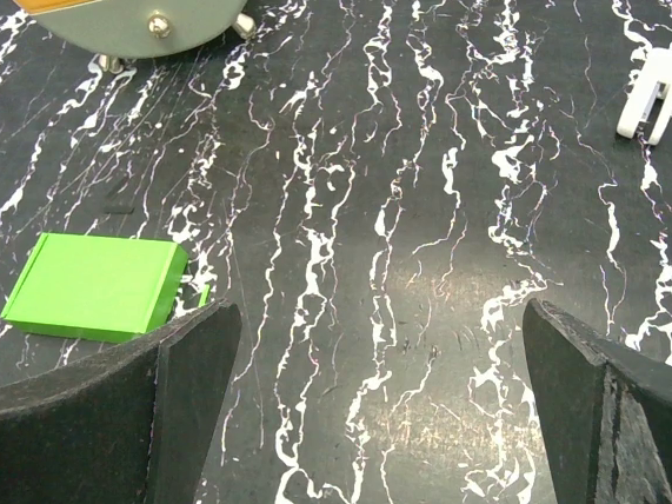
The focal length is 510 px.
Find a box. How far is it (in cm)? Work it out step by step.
Pixel: (97, 285)
Endpoints: (18, 279), (175, 295)
Apparent span = sqrt((175 - 18)**2 + (295 - 279)**2) = 158 px
Real span ~ 13.4 cm
Distance from the camera = focal length * real span / apparent span = 510 * 13.4 / 158 = 43.3 cm
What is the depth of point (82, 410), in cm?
7.6
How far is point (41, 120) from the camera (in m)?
0.549
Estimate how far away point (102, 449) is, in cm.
8.1
